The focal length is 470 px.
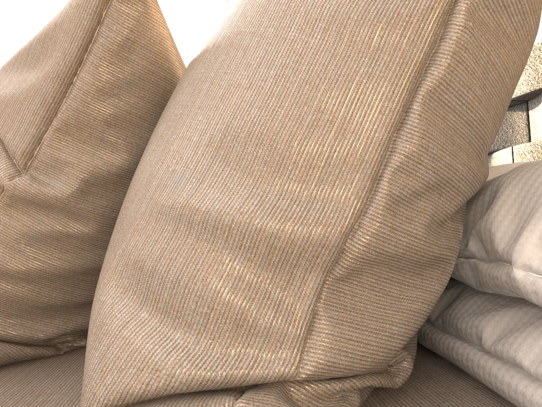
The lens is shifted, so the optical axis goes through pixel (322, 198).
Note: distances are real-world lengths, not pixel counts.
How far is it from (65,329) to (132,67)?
305 mm

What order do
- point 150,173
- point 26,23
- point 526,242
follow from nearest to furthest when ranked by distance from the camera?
1. point 526,242
2. point 150,173
3. point 26,23

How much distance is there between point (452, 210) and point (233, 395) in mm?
198

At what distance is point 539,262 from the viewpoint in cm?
30

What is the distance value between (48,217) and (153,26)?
0.22 metres

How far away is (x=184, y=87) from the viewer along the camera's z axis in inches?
14.7

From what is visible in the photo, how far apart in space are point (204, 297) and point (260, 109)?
126mm

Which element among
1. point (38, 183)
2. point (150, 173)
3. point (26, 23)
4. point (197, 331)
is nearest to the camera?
point (197, 331)

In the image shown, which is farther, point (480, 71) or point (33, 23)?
point (33, 23)

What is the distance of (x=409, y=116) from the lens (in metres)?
0.30

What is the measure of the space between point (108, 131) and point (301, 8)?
0.26 m

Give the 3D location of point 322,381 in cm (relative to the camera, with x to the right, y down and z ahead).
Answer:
(0, 12, 30)

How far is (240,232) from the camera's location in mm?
294

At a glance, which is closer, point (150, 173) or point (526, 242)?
point (526, 242)

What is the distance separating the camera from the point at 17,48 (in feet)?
9.32

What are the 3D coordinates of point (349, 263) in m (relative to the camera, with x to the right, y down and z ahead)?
(0.02, 0.04, 0.30)

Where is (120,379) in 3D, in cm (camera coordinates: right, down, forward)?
(-12, 11, 27)

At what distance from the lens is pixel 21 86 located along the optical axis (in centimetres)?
46

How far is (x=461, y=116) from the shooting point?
12.9 inches

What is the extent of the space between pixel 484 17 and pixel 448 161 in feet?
0.33

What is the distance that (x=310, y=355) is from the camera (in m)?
0.29

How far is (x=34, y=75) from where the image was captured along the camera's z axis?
0.45 metres
